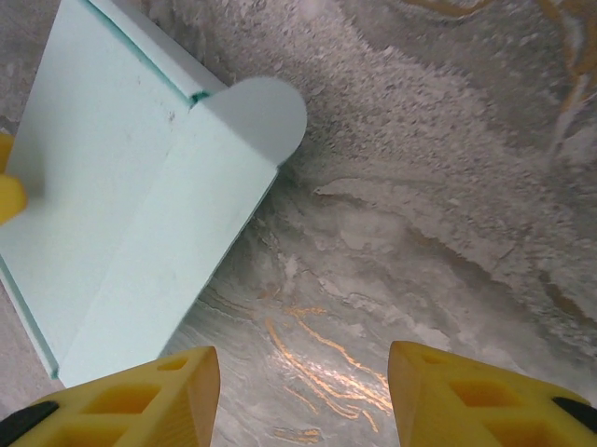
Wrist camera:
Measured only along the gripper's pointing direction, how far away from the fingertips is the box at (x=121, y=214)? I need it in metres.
0.063 m
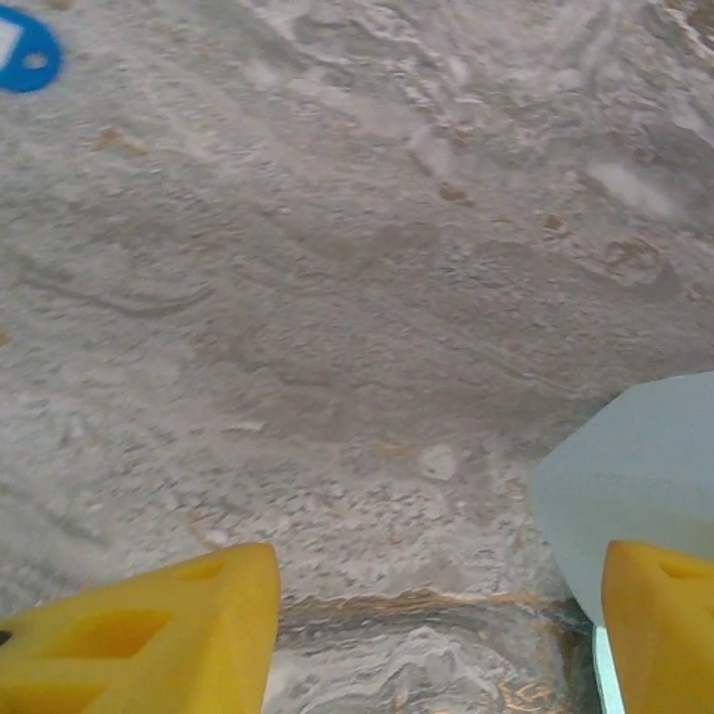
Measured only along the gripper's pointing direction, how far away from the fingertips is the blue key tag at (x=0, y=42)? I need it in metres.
0.108 m
